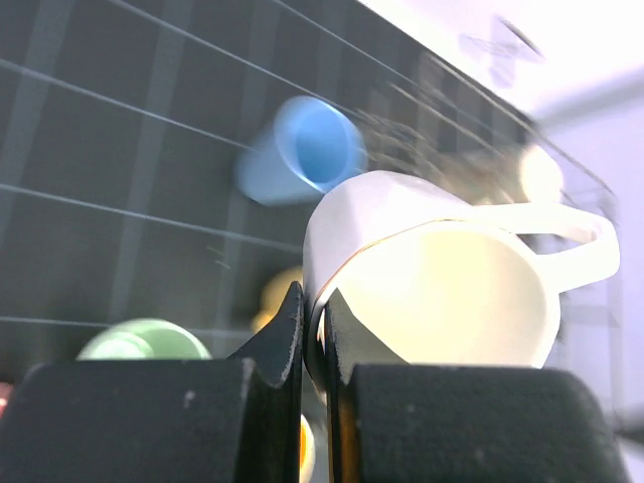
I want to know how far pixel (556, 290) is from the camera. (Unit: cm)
About 13.1 cm.

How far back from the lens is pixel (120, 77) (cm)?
About 39.8 cm.

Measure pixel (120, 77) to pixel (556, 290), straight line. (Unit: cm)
About 43.1 cm.

